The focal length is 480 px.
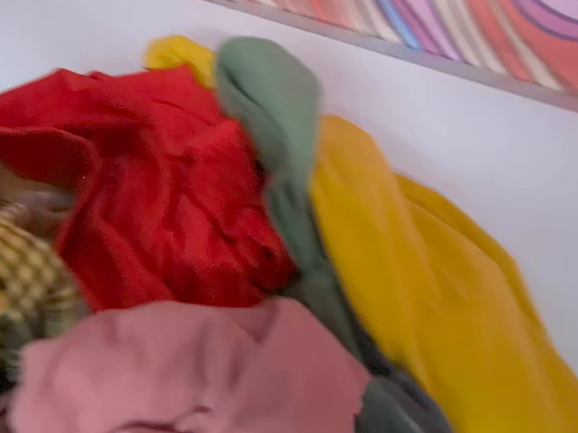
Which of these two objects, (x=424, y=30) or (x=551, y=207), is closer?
(x=551, y=207)

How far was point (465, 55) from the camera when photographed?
549 mm

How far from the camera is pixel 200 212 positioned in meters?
0.34

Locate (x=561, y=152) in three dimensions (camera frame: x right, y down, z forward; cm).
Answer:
(21.4, -5.7, 49.8)

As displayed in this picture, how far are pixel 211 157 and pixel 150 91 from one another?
0.267 ft

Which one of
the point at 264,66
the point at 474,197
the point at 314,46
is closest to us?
the point at 264,66

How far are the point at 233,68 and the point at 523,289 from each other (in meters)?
0.26

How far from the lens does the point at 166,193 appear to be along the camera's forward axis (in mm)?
338

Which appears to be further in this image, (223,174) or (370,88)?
(370,88)

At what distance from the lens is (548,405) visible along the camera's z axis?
1.182ft

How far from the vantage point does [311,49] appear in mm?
532

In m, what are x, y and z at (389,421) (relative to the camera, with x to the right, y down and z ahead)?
(0.015, 0.033, 0.102)

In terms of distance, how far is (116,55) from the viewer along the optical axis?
50.8 cm

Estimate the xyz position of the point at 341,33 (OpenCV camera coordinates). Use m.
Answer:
(0.054, -0.190, 0.553)

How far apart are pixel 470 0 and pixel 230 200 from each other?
0.31 meters

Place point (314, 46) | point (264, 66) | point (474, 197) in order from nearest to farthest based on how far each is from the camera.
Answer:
point (264, 66) < point (474, 197) < point (314, 46)

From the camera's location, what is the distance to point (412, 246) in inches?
13.90

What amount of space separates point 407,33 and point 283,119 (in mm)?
290

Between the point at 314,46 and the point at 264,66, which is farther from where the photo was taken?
the point at 314,46

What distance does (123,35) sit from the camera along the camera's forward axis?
1.713 ft

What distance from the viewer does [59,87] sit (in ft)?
1.24

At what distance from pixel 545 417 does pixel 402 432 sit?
0.29 metres
